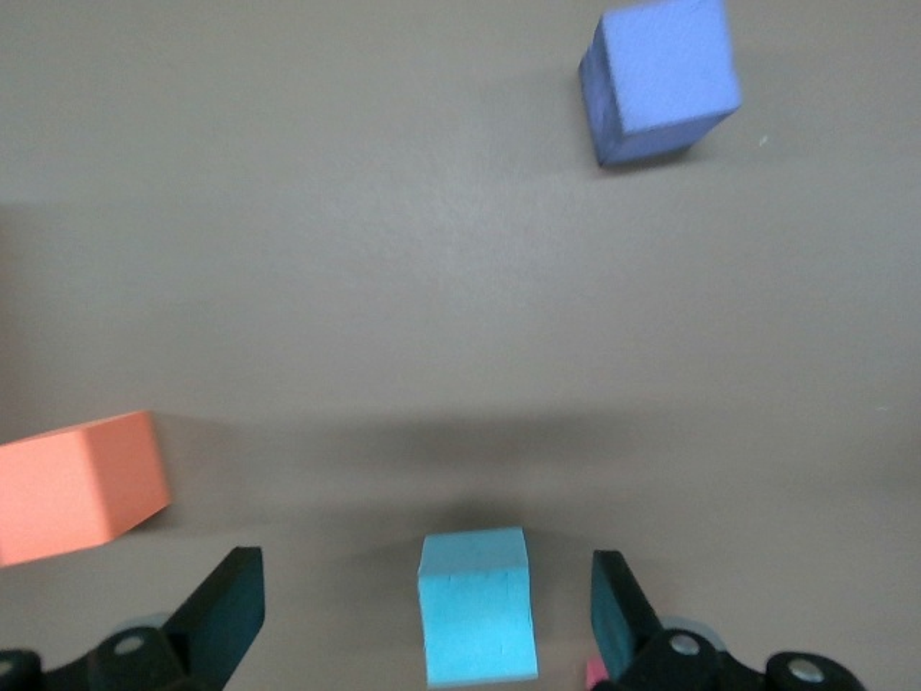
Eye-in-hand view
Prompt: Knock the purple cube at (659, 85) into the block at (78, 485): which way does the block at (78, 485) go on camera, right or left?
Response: Left.

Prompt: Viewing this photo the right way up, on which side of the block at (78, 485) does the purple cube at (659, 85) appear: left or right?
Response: Right.

